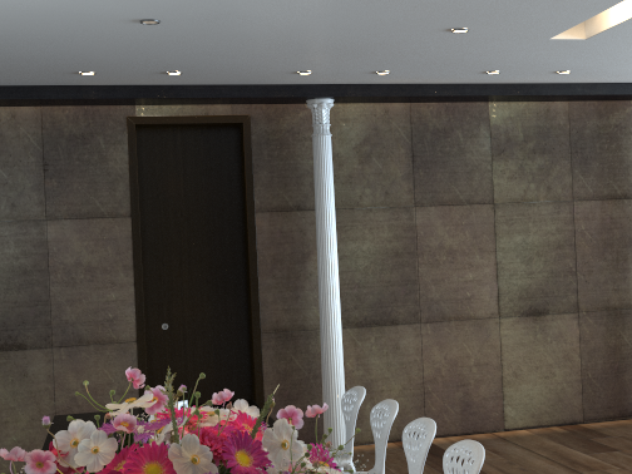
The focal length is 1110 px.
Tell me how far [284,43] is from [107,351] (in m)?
3.20

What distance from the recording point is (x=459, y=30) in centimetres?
691

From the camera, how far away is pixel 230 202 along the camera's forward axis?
31.1 feet

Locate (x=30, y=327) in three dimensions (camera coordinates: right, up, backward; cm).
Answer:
(-221, -71, -896)

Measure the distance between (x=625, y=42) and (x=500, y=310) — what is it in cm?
297

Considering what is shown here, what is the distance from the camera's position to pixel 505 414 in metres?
9.64

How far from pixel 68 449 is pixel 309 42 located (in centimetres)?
585

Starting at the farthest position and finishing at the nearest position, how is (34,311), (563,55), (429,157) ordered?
(429,157) → (34,311) → (563,55)

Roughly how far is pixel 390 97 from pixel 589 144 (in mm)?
2012

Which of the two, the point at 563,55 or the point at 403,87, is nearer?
the point at 563,55

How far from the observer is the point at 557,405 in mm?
9724

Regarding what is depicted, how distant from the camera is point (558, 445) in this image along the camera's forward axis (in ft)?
28.9

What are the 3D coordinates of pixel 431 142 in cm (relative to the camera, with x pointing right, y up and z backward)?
(100, 82, -958)

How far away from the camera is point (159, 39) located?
6969 mm

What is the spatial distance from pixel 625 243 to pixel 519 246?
3.35ft

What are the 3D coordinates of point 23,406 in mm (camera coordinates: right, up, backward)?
(-2266, -1325, -8943)

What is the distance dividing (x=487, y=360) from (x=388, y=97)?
245 centimetres

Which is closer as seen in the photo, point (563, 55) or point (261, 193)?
point (563, 55)

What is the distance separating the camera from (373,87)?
905 cm

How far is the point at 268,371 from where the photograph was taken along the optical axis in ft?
30.5

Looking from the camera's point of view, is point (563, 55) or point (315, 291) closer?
point (563, 55)

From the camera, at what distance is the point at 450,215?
959cm

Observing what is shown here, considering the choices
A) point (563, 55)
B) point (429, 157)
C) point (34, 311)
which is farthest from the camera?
point (429, 157)
